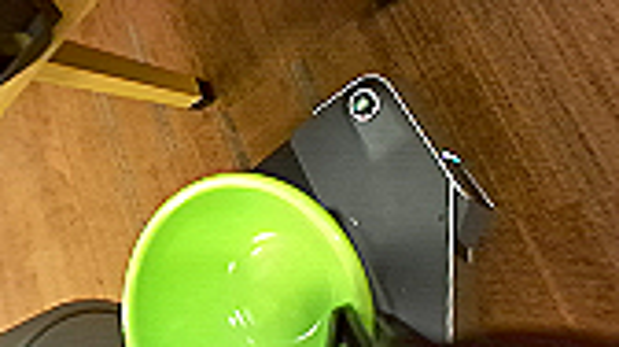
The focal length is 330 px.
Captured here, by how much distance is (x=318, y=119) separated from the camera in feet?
2.08

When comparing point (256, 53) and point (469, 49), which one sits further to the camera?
point (256, 53)

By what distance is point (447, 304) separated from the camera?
0.50m

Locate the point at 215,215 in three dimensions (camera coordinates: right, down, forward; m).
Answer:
(-0.043, 0.020, 0.153)

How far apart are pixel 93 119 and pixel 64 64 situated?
0.87m

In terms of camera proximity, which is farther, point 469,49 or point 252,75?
point 252,75

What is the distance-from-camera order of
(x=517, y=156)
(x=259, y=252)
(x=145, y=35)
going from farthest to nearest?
(x=145, y=35)
(x=517, y=156)
(x=259, y=252)

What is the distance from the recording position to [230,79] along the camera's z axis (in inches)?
43.46

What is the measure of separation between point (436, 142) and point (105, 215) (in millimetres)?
1499

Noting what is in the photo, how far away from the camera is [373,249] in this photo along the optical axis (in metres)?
0.57

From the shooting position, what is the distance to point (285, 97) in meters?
1.00

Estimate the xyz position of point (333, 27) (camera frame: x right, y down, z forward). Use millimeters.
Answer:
(68, -401, 916)

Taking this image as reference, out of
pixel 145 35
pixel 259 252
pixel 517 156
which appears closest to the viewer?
pixel 259 252

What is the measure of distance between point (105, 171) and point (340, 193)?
1.31 meters

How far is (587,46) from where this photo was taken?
26.04 inches

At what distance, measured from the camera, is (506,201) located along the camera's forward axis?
0.74m

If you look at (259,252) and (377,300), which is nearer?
(259,252)

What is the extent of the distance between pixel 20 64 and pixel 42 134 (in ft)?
5.56

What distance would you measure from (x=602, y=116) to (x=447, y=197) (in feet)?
1.40

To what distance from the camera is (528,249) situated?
726mm

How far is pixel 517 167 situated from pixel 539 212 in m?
0.10

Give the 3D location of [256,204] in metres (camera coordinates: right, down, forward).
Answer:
(-0.023, 0.014, 0.148)

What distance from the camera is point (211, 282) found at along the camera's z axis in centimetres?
16.2
